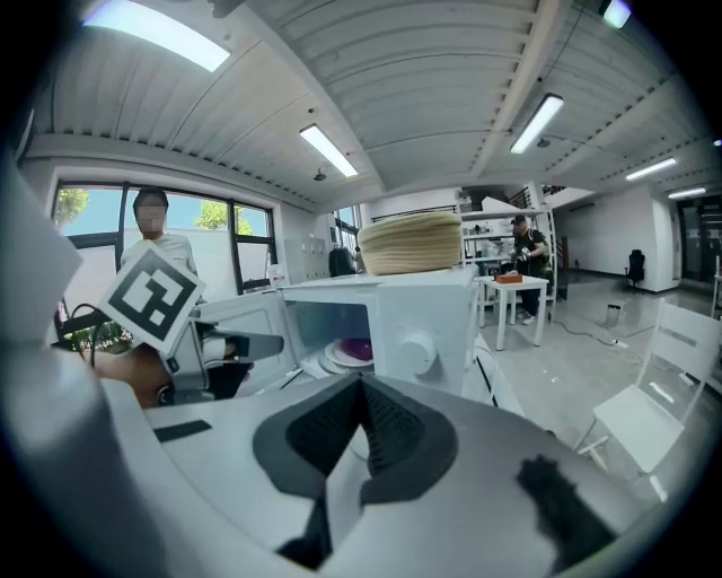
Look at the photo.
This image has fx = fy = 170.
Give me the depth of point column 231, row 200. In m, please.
2.233 meters

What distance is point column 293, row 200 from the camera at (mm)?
3227 millimeters

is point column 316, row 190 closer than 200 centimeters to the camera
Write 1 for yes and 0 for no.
0

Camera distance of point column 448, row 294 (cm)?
14.0 centimeters

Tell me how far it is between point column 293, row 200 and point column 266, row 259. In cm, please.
138.7 centimeters

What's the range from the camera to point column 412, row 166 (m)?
2.659 meters

